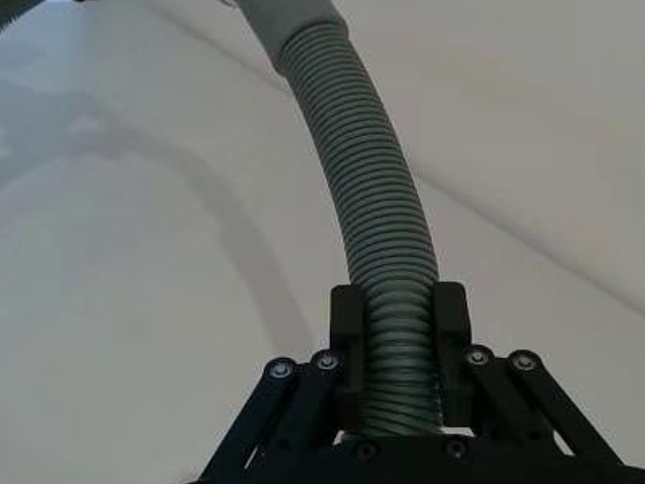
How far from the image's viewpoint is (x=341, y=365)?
0.15m

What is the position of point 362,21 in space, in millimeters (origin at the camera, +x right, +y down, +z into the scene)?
(36, -196, 558)

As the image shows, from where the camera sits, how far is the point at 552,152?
0.48 m

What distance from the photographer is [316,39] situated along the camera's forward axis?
0.19 metres

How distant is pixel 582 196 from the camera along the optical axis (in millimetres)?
475

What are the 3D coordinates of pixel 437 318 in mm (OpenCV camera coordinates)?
(28, 19, 156)

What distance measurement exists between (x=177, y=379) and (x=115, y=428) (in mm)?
42

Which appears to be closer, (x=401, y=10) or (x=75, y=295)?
(x=75, y=295)

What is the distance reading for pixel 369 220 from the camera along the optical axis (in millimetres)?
168

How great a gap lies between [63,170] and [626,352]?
1.359 ft

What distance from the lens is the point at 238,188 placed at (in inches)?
19.53

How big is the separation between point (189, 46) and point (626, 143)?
1.470 feet

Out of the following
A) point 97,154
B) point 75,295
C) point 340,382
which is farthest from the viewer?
point 97,154

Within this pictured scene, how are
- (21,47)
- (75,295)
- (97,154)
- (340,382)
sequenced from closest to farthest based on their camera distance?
(340,382), (75,295), (97,154), (21,47)

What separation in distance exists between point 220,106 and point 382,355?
473 mm

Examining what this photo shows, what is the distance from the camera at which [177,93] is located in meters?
0.59

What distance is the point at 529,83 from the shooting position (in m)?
0.47

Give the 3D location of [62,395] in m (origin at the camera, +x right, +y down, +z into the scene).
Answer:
(-0.128, 0.076, 0.325)

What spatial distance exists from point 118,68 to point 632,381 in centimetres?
51.0

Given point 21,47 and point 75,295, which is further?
point 21,47

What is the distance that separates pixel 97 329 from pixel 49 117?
0.23m

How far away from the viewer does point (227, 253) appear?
43.6cm
